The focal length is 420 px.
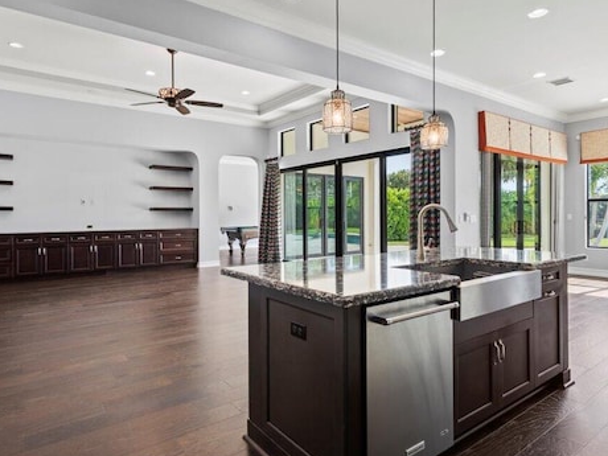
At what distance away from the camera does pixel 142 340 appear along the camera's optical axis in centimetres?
395

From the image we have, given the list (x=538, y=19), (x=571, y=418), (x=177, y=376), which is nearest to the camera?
(x=571, y=418)

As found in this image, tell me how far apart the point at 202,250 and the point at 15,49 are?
4823mm

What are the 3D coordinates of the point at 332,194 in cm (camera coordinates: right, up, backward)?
(57, 66, -832)

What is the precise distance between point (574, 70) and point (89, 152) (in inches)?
328

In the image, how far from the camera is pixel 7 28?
16.4ft

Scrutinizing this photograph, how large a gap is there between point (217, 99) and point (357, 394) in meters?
7.41

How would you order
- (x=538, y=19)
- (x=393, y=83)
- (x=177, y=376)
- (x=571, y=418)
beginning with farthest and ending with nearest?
(x=393, y=83) → (x=538, y=19) → (x=177, y=376) → (x=571, y=418)

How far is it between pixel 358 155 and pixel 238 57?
4007 mm

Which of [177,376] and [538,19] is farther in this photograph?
[538,19]

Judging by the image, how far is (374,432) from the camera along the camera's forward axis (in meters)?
1.72

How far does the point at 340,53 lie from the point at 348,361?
12.3 ft

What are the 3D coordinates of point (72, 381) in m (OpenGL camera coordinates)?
(-1.65, -1.09, -3.03)

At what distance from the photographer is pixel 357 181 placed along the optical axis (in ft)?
26.0

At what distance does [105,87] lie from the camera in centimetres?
718

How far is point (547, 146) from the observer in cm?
743

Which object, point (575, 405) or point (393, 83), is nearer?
point (575, 405)

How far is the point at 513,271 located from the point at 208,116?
748cm

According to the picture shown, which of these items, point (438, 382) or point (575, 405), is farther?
point (575, 405)

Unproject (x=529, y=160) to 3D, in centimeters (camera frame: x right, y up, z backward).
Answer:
(405, 121, -741)

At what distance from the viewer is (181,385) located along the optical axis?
2.96 meters

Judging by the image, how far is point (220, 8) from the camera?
3.68 meters

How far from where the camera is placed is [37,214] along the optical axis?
25.5 ft
